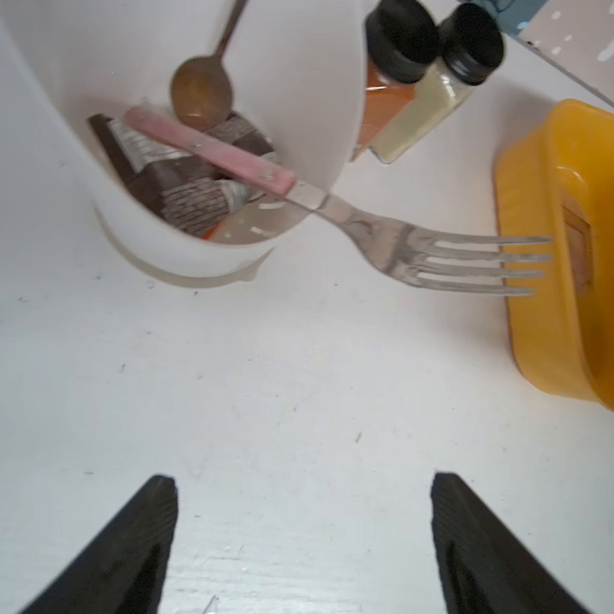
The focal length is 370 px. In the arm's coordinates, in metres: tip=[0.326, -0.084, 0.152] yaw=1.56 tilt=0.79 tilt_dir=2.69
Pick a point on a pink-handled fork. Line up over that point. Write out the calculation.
Pink-handled fork: at (410, 244)
Where the gripper would land: (214, 421)
Gap right in the image ≈ 0.050 m
Gap up in the image ≈ 0.073 m
Image right, in the arm's axes = (cos(yaw), sin(yaw)) = (cos(1.56), sin(1.56)) = (0.011, 1.000)
Image up, in the arm's axes = (-sin(yaw), cos(yaw)) = (-1.000, 0.011)
Move = gap right × image right + gap up × image up = 0.050 × (0.011, 1.000) + 0.073 × (-1.000, 0.011) = (-0.072, 0.051) m
Target = tip + move = (0.326, -0.084) + (-0.072, 0.051) = (0.254, -0.033) m
Length of the move = √((-0.072)² + 0.051²) = 0.088 m
Lined up to begin with (within 0.02 m)? 0.088 ≥ 0.02, so no
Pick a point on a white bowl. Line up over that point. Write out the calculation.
White bowl: at (298, 76)
Where the gripper would land: (214, 421)
Gap right in the image ≈ 0.017 m
Gap up in the image ≈ 0.159 m
Image right, in the arm's axes = (cos(yaw), sin(yaw)) = (cos(1.56), sin(1.56)) = (0.011, 1.000)
Image up, in the arm's axes = (-sin(yaw), cos(yaw)) = (-1.000, 0.011)
Move = gap right × image right + gap up × image up = 0.017 × (0.011, 1.000) + 0.159 × (-1.000, 0.011) = (-0.159, 0.019) m
Target = tip + move = (0.326, -0.084) + (-0.159, 0.019) = (0.167, -0.065) m
Length of the move = √((-0.159)² + 0.019²) = 0.160 m
Lined up to begin with (within 0.02 m)? 0.160 ≥ 0.02, so no
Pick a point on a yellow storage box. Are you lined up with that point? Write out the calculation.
Yellow storage box: at (544, 284)
Where the gripper would land: (214, 421)
Gap right in the image ≈ 0.242 m
Gap up in the image ≈ 0.090 m
Image right, in the arm's axes = (cos(yaw), sin(yaw)) = (cos(1.56), sin(1.56)) = (0.011, 1.000)
Image up, in the arm's axes = (-sin(yaw), cos(yaw)) = (-1.000, 0.011)
Move = gap right × image right + gap up × image up = 0.242 × (0.011, 1.000) + 0.090 × (-1.000, 0.011) = (-0.087, 0.243) m
Target = tip + move = (0.326, -0.084) + (-0.087, 0.243) = (0.239, 0.159) m
Length of the move = √((-0.087)² + 0.243²) = 0.258 m
Lined up (within 0.02 m)? 0.258 ≥ 0.02, so no
